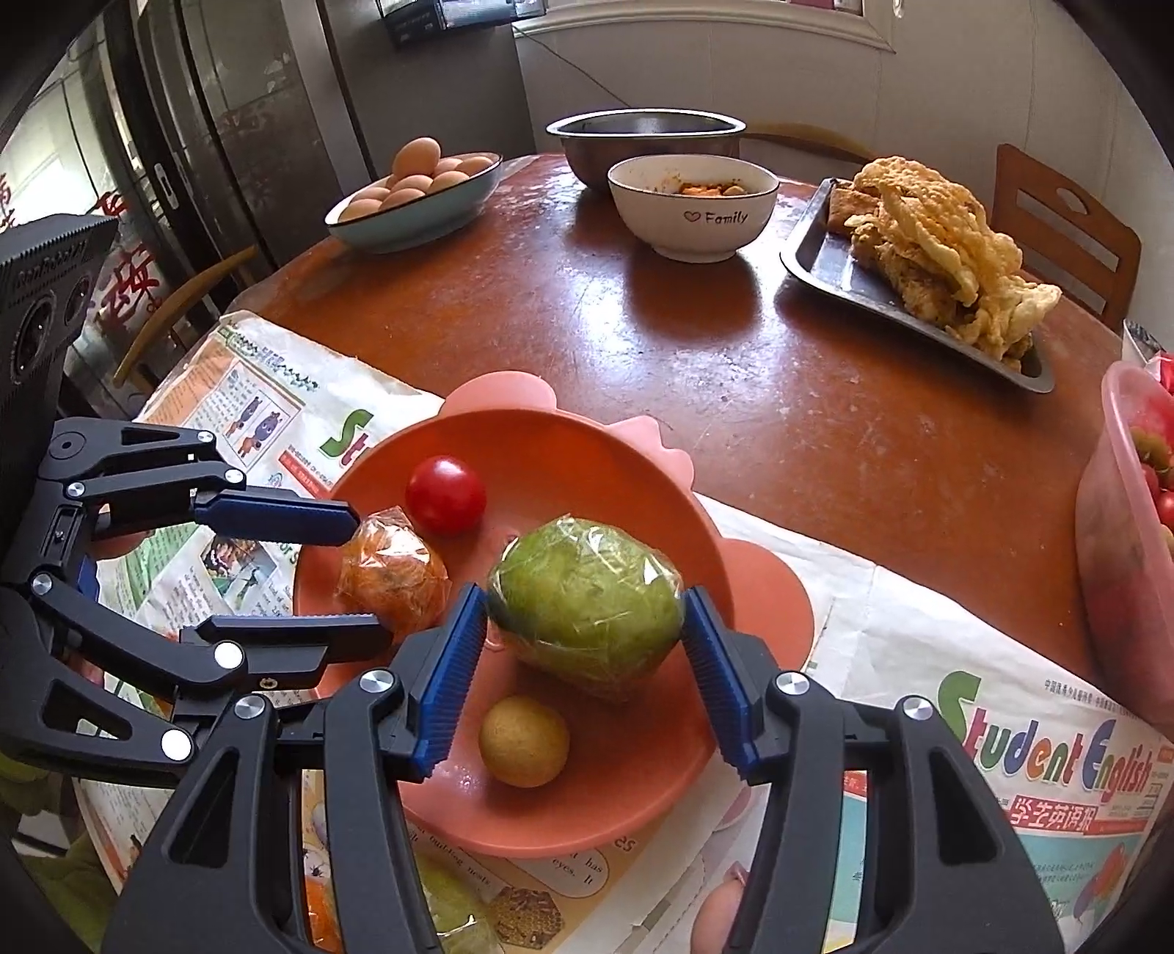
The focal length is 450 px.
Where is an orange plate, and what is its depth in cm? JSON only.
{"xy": [544, 465], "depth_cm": 16.6}
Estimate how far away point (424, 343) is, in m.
0.25
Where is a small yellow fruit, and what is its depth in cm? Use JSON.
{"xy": [523, 740], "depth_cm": 10.2}
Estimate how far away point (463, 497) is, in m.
0.15
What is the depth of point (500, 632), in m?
0.11
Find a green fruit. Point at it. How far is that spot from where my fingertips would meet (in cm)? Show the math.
Where the fingertips would meet: at (585, 608), depth ≈ 12.9 cm
Green fruit: at (588, 604), depth ≈ 10.1 cm
Forward = object depth − fingertip depth = 10.1 − 12.9 = -2.8 cm
Right of the fingertips ≈ 0.0 cm
Down from the fingertips ≈ -0.9 cm
Total distance = √(forward² + right² + down²) = √((-2.8)² + 0.0² + (-0.9)²) = 2.9 cm
